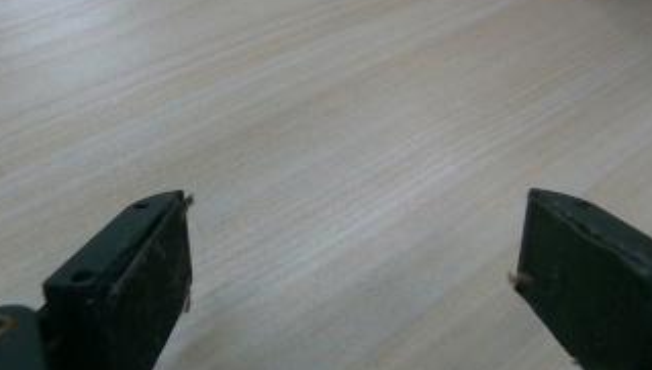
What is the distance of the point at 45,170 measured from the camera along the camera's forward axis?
0.136m

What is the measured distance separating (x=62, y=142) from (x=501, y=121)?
15.3 cm

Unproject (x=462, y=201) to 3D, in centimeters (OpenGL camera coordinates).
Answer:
(4.5, -0.5, -14.7)

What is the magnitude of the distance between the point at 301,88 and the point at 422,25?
0.209ft

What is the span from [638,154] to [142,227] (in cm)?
17.4

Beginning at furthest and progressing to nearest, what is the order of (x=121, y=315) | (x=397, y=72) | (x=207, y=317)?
(x=397, y=72) > (x=207, y=317) > (x=121, y=315)

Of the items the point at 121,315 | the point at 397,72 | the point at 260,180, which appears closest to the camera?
the point at 121,315

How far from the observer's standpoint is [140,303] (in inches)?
2.86

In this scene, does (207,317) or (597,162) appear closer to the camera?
(207,317)

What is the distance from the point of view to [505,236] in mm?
142

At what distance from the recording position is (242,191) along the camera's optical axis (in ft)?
0.460

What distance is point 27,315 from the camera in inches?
2.42

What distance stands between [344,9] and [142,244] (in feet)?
0.477

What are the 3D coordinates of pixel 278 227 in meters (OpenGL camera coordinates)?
(-0.014, -0.013, -0.135)

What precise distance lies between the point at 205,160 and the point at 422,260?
0.076 metres

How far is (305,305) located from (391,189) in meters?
0.048

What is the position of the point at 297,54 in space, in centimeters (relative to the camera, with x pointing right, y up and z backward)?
(-1.1, 5.1, -17.1)

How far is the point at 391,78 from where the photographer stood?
0.558 feet

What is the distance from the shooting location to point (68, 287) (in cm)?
6.1

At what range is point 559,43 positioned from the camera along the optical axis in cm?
19.1

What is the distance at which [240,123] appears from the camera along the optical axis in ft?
0.500

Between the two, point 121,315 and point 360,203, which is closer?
point 121,315

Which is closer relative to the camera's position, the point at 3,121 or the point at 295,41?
the point at 3,121
